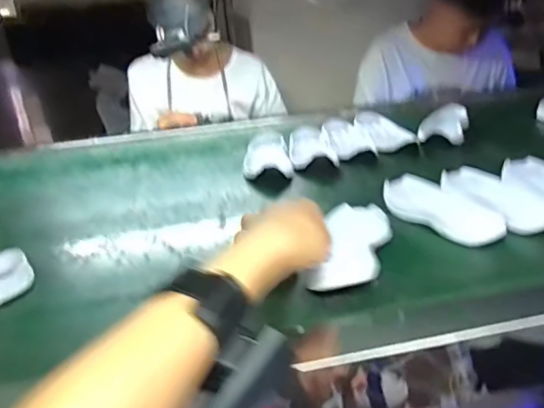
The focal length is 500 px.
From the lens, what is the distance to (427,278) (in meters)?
0.422

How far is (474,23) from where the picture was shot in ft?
5.197

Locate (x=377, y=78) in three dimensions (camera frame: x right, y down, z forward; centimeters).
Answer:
(33.4, -39.4, 156.4)

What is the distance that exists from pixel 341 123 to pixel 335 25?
35.46 inches

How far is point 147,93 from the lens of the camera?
1440mm

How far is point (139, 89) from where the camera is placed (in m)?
1.440

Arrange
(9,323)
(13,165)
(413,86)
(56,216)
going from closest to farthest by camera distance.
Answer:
(9,323), (56,216), (13,165), (413,86)

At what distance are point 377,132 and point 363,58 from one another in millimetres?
940

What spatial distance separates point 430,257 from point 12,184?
62.6 centimetres

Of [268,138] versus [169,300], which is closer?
[169,300]

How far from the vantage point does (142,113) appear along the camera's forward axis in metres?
1.446

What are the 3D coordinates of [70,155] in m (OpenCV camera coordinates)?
(-0.348, -0.084, 0.876)

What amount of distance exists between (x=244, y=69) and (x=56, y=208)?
924mm

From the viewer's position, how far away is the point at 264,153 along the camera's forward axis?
74.4 cm

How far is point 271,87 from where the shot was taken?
4.945ft

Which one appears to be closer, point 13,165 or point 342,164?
point 342,164

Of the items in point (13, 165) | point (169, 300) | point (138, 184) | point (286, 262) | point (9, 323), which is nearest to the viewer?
point (169, 300)

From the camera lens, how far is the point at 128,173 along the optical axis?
2.529 feet

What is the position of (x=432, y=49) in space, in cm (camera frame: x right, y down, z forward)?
(53.9, -52.0, 166.1)

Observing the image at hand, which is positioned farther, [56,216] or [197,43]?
[197,43]

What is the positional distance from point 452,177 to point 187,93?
98.7 cm

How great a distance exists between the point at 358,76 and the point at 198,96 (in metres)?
0.555

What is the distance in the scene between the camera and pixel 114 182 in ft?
2.437
